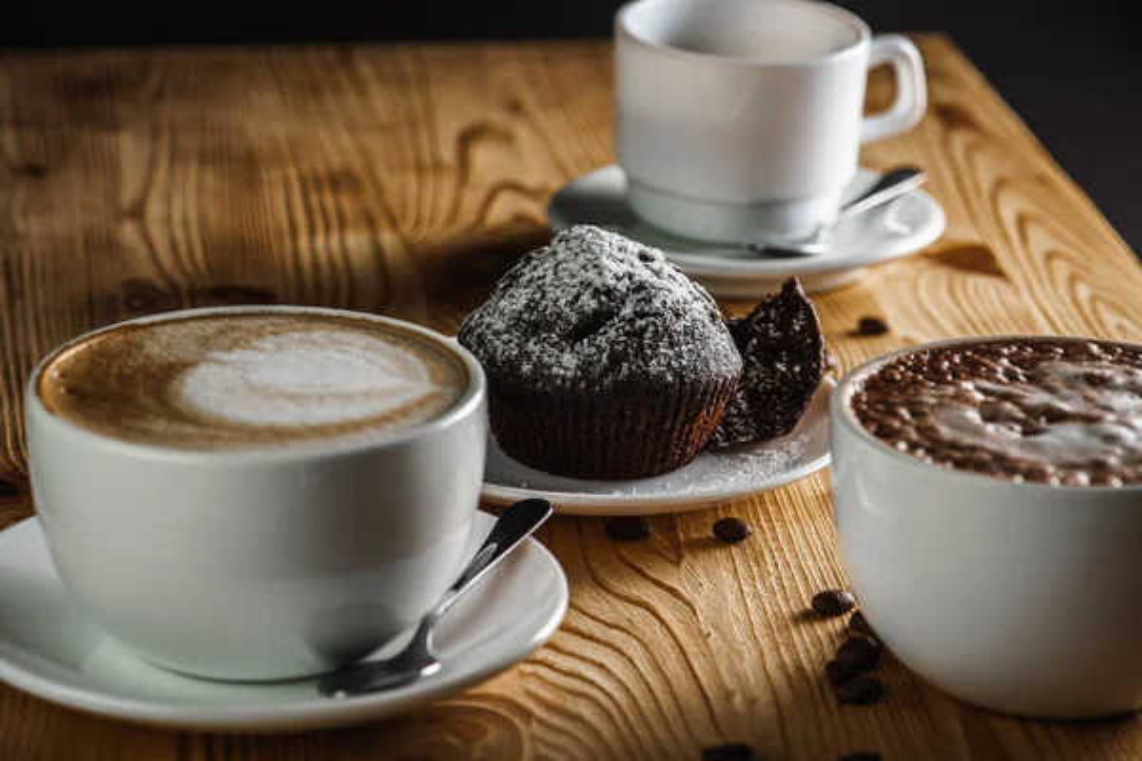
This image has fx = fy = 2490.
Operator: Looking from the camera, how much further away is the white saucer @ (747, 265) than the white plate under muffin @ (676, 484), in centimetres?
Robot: 15.3
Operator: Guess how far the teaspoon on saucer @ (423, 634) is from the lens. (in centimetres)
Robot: 60.5
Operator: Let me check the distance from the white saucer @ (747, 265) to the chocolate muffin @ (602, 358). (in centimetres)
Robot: 17.1
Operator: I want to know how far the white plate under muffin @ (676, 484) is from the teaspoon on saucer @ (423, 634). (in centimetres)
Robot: 13.8
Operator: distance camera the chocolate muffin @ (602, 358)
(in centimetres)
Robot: 71.7
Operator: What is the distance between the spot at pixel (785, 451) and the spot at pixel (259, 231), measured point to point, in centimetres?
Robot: 29.0
